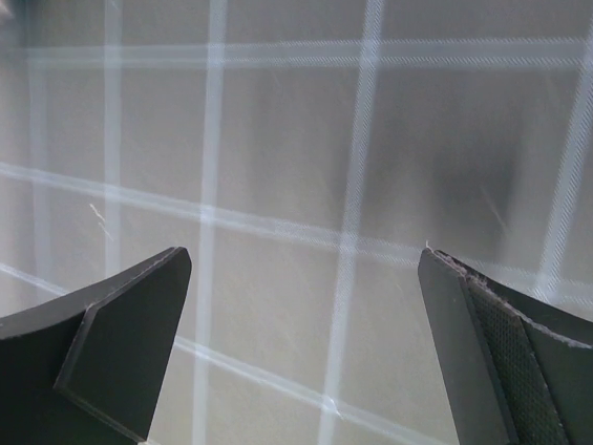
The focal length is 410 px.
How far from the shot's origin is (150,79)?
1.000 ft

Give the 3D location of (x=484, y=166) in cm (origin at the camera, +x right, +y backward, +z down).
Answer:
(9.3, -19.9, -2.8)

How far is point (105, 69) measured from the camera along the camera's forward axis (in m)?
0.328

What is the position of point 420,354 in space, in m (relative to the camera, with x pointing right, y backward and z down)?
(0.070, -0.231, 0.074)

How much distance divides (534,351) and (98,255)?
36.6 centimetres

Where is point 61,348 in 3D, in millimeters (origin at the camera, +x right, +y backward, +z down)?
(-43, -76, 23)

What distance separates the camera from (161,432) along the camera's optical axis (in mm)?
360

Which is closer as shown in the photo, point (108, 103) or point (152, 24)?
point (152, 24)

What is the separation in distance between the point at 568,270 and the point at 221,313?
220mm

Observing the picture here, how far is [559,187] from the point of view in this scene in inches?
7.25

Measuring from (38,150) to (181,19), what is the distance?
0.688ft

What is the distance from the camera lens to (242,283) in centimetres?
28.9

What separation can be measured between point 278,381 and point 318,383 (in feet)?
0.105

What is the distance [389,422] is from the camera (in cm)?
24.8

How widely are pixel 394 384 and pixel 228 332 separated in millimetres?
124

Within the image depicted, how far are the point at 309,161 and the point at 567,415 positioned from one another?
0.199 meters

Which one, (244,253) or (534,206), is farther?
(244,253)

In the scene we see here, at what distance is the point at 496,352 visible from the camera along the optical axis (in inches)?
3.57

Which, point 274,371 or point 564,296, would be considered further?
point 274,371

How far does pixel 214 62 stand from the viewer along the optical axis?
0.273 m

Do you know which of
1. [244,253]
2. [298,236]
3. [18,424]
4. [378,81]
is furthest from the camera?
[244,253]

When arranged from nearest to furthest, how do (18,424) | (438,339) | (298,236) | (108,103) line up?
(18,424) < (438,339) < (298,236) < (108,103)

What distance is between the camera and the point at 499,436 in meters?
0.089
